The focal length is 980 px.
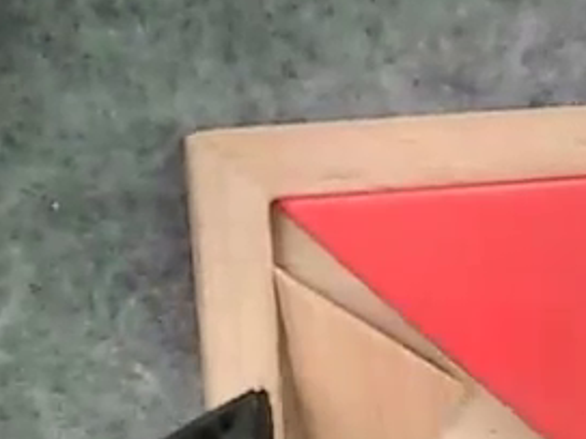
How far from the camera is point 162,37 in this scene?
147mm

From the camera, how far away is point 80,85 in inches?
5.75

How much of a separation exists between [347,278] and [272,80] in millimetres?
33

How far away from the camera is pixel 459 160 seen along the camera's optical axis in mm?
149

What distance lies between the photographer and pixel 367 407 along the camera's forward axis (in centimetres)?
15.2

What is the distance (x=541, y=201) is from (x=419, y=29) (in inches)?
1.31

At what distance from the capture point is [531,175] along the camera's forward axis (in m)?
0.15

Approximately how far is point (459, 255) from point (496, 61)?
0.03 meters

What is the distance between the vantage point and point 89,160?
0.15m

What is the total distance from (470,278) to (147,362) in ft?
0.17

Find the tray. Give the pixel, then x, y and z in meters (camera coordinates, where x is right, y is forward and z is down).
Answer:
(229,276), at (-0.009, 0.144, 0.008)

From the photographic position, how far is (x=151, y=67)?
0.484ft

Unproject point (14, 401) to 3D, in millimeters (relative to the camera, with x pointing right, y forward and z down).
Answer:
(-43, 150, 28)

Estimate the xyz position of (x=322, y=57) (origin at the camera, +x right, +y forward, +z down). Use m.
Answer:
(0.005, 0.152, -0.025)

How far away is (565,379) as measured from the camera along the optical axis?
6.16 inches
